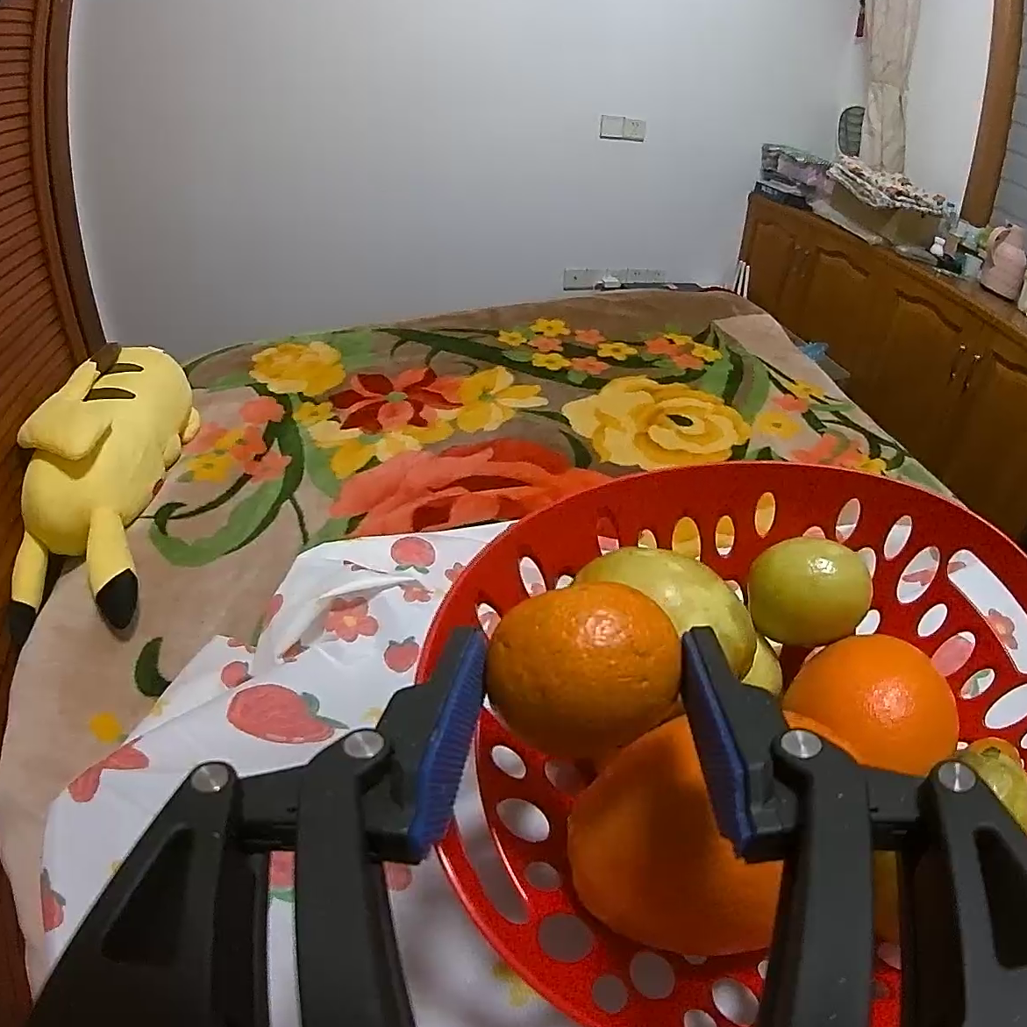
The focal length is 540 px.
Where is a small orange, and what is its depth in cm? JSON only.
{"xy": [584, 660], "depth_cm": 10.0}
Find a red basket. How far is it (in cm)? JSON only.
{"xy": [555, 930], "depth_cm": 10.4}
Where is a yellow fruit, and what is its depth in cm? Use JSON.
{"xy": [809, 589], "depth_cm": 19.9}
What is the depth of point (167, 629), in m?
0.470
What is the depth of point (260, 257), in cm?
142.5
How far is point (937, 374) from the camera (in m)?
1.278
